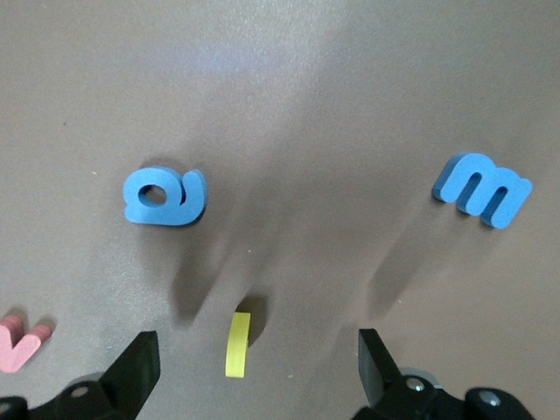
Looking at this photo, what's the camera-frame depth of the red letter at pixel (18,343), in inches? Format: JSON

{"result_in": 6.0}

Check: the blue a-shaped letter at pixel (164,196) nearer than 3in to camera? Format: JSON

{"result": false}

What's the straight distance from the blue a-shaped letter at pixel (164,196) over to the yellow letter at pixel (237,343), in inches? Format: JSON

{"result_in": 2.7}

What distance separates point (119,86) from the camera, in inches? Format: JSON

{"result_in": 5.3}

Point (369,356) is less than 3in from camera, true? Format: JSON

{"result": false}

